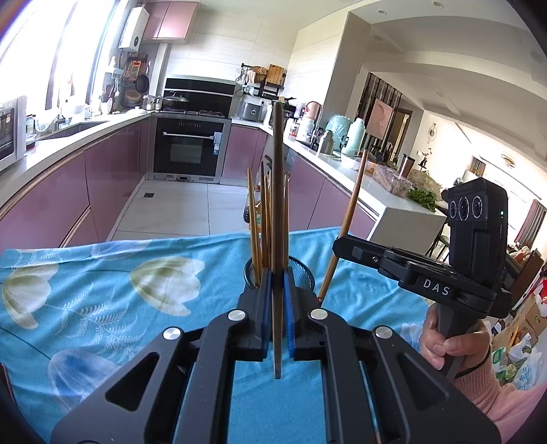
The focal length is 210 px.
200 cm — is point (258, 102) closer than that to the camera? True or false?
False
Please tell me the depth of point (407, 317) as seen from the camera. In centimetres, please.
It's about 34.2 cm away.
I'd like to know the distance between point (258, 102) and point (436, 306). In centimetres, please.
It's about 285.9 cm.
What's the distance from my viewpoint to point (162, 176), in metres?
It's roughly 2.151 m from the lens.
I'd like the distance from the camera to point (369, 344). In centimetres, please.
Close to 6.6 cm.
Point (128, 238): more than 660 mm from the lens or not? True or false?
True
